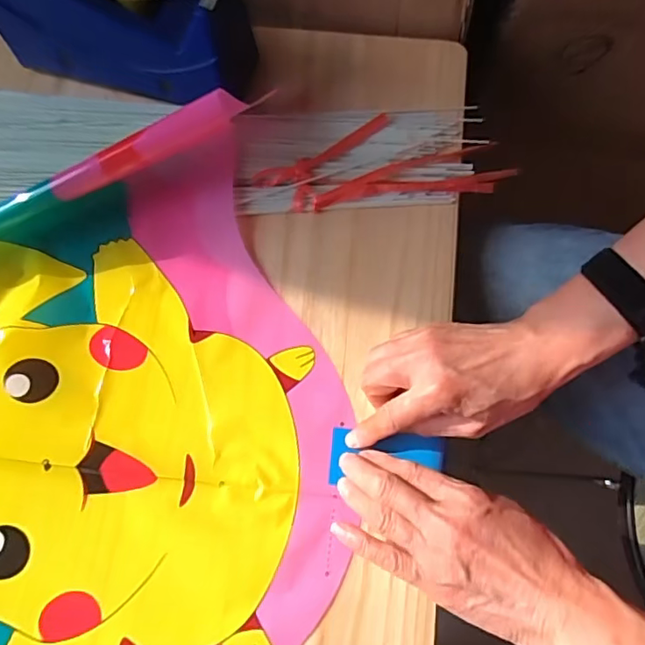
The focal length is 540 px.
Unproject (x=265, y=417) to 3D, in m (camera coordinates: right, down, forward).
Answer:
(-0.041, 0.068, 0.395)

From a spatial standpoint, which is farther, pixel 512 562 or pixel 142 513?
pixel 142 513

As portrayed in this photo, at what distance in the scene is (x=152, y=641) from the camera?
358 millimetres

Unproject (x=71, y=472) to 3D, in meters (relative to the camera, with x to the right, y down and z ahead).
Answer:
(-0.174, 0.104, 0.382)

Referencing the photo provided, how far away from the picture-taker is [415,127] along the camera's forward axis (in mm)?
447

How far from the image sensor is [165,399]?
401 mm

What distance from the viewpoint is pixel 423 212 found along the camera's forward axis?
432 mm

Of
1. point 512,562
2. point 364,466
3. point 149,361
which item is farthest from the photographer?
point 149,361

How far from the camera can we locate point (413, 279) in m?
0.417

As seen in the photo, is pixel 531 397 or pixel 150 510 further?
pixel 150 510

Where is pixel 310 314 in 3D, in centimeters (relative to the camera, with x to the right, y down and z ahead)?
(-0.9, -0.7, 41.2)

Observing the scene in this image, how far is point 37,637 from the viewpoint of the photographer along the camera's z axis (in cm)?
36.3

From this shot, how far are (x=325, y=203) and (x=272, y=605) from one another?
29.0 centimetres

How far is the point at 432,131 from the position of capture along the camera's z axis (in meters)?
0.446

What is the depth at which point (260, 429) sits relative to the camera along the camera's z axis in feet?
1.290

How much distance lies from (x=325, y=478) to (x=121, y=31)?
1.194 ft

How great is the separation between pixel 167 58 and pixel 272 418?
288 millimetres

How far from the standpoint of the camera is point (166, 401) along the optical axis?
40.1 cm

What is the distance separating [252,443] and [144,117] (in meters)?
0.288

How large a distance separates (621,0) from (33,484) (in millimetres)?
602

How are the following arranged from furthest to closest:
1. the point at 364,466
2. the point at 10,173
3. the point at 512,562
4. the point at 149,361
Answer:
the point at 10,173, the point at 149,361, the point at 364,466, the point at 512,562

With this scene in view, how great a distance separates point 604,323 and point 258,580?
0.271 metres

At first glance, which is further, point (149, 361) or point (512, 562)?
point (149, 361)
